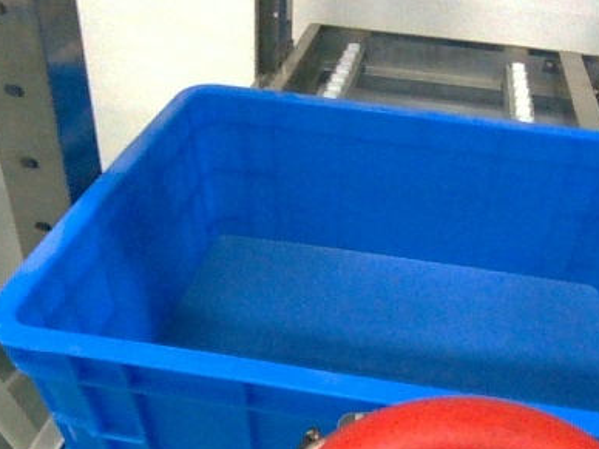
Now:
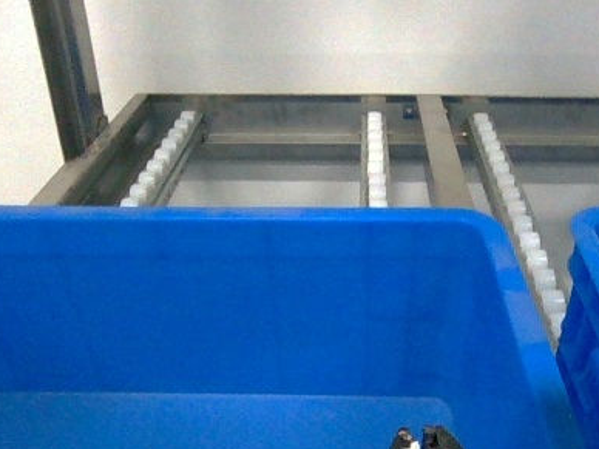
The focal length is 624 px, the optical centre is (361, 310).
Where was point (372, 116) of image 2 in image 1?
[517, 66]
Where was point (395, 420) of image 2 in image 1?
[558, 296]
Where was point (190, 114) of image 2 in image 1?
[356, 47]
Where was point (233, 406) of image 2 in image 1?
[436, 270]
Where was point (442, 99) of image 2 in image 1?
[581, 57]
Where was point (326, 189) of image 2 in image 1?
hidden
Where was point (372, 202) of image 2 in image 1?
hidden
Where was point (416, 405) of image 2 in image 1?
[573, 288]
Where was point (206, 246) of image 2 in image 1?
[454, 142]
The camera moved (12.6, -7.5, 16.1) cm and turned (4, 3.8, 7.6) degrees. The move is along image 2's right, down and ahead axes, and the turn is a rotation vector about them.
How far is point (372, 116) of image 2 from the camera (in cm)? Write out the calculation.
Same point in image 1: (517, 66)
Lens distortion: small
With the camera's turn undone = (517, 66) rotated by (-4, -3.8, -7.6) degrees = (441, 103)
Disparity in x = 441 − 372 = 69 px
Pixels from centre = 441 − 361 = 80 px
Depth = (focal length × move right − pixels from centre × move ahead) / disparity = (624 × 12.6 − 80 × 16.1) / 69 = (7862.4 − 1288) / 69 = 6574.4 / 69 = 95.3 cm
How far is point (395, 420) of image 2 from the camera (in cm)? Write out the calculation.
Same point in image 1: (558, 296)
Lens distortion: small
With the camera's turn undone = (558, 296) rotated by (-4, -3.8, -7.6) degrees = (513, 317)
Disparity in x = 513 − 395 = 118 px
Pixels from centre = 513 − 361 = 152 px
Depth = (focal length × move right − pixels from centre × move ahead) / disparity = (624 × 12.6 − 152 × 16.1) / 118 = (7862.4 − 2447.2) / 118 = 5415.2 / 118 = 45.9 cm
